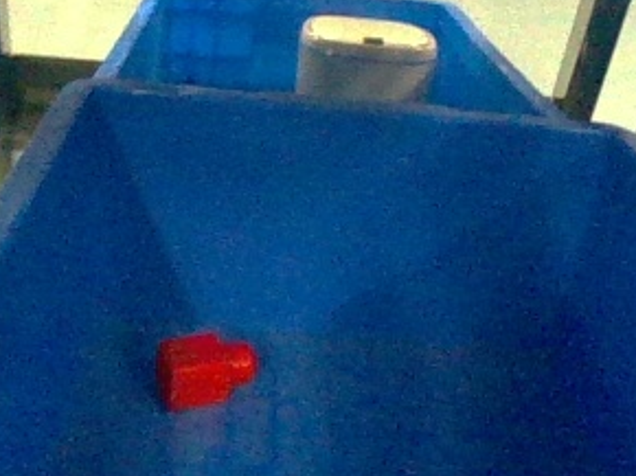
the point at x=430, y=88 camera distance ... 858 mm
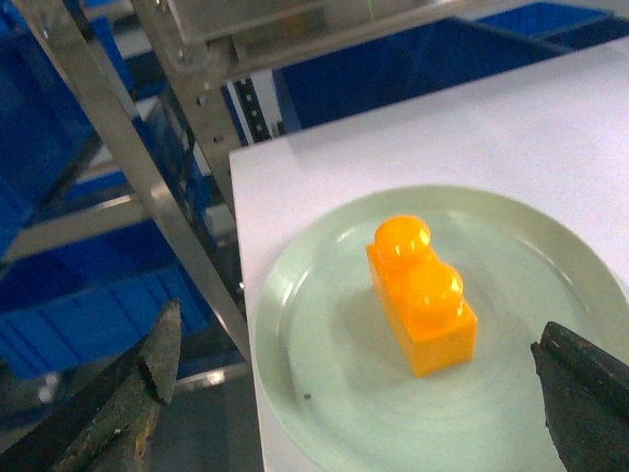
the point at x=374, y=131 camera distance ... 382 mm
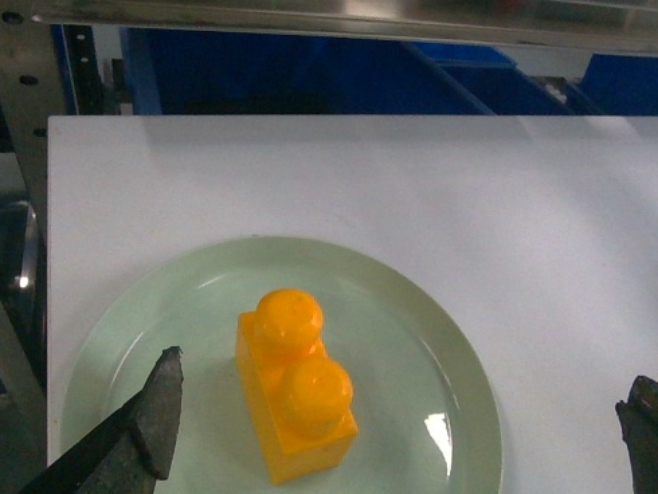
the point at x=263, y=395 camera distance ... 201 mm
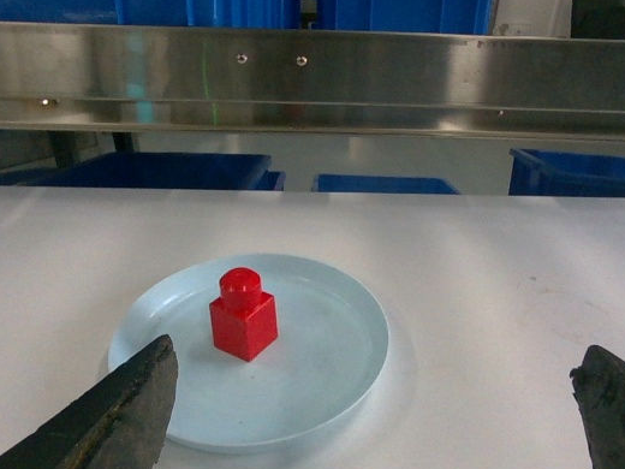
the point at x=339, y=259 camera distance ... 442 mm
